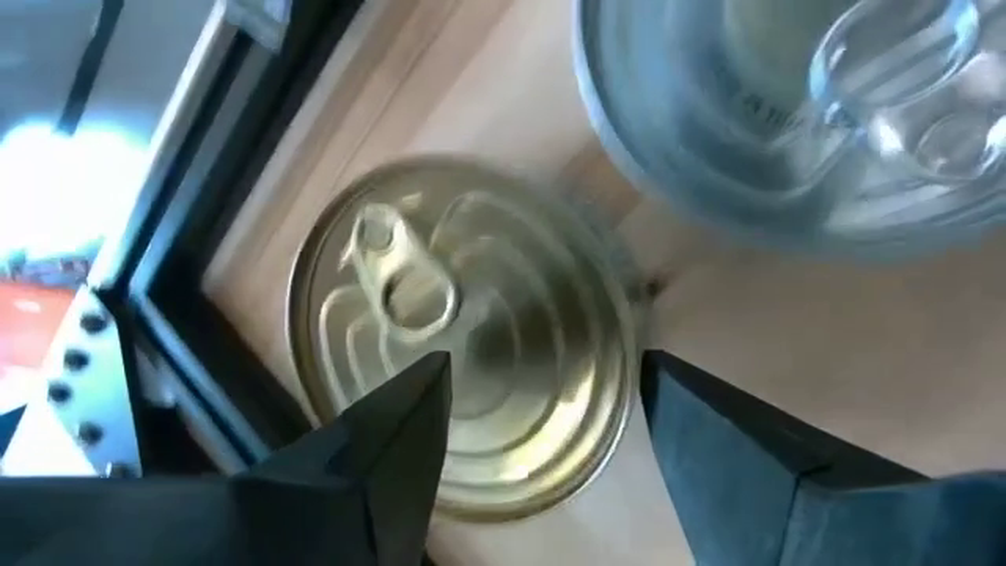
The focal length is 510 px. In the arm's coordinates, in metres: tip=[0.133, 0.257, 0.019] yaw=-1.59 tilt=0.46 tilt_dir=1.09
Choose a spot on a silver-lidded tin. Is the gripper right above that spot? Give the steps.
Silver-lidded tin: pixel (488, 346)
Going straight down, the gripper lands at: (553, 376)
Gap right in the picture ≈ -0.014 m
Gap up in the picture ≈ 0.006 m
Picture right, in the arm's axes = (cos(yaw), sin(yaw)) = (cos(-1.59), sin(-1.59)) = (-0.019, -1.000)
Picture up, in the arm's axes = (-sin(yaw), cos(yaw)) = (1.000, -0.019)
Move = gap right × picture right + gap up × picture up = -0.014 × (-0.019, -1.000) + 0.006 × (1.000, -0.019) = (0.006, 0.014) m
Goal = tip + move = (0.133, 0.257) + (0.006, 0.014) = (0.139, 0.271) m
Distance to move = √(0.006² + 0.014²) = 0.015 m
Lined up (within 0.02 m)? 0.015 < 0.02, so yes
